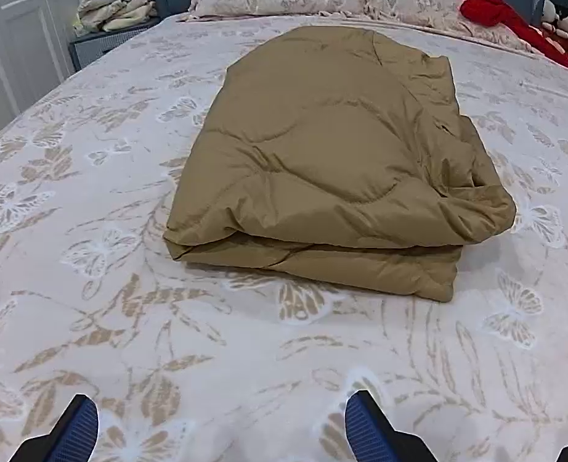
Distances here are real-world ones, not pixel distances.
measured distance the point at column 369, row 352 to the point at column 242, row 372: 8.6 centimeters
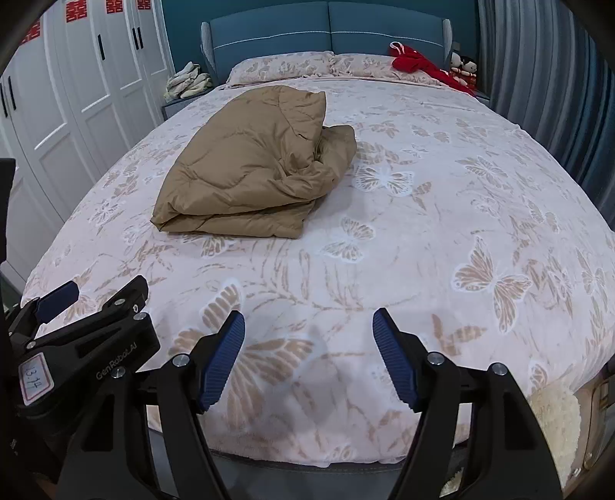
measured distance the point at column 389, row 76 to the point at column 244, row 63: 91.1 centimeters
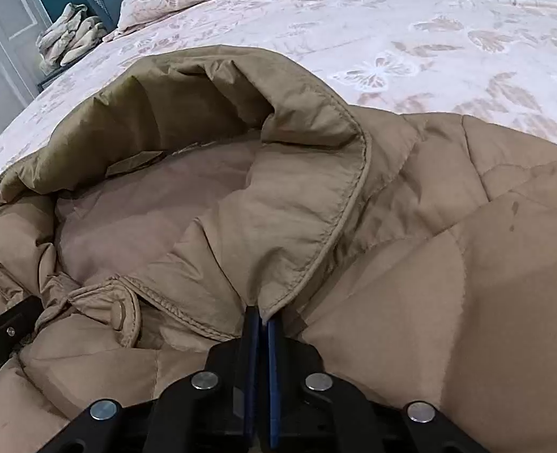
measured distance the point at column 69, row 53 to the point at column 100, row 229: 158.5 centimeters
